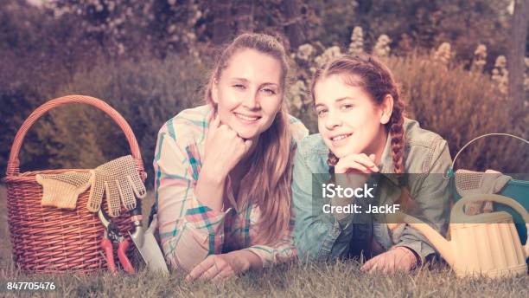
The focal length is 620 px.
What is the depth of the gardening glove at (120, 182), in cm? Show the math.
Edge pixels: (116, 158), (116, 217)
Physical span across the line of sight ≈ 26.3 cm
Apparent span = 217 − 158 = 59 px
Distance from the camera = focal length × physical span ÷ apparent span = 620 × 26.3 ÷ 59 = 276.4 cm
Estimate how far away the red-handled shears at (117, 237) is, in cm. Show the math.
Edge pixels: (100, 207), (113, 272)
Physical span across the line of sight ≈ 29.3 cm
Apparent span = √((113 − 100)² + (272 − 207)²) = 66 px
Distance from the camera = focal length × physical span ÷ apparent span = 620 × 29.3 ÷ 66 = 275.2 cm
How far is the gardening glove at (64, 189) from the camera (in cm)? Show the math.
Edge pixels: (35, 178), (93, 173)
Physical span across the line of sight ≈ 25.2 cm
Apparent span = √((93 − 35)² + (178 − 173)²) = 58 px
Distance from the camera = focal length × physical span ÷ apparent span = 620 × 25.2 ÷ 58 = 269.4 cm
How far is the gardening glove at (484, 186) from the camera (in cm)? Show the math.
Edge pixels: (454, 178), (512, 178)
Physical span across the line of sight ≈ 24.1 cm
Apparent span = 512 − 454 = 58 px
Distance from the camera = focal length × physical span ÷ apparent span = 620 × 24.1 ÷ 58 = 257.6 cm
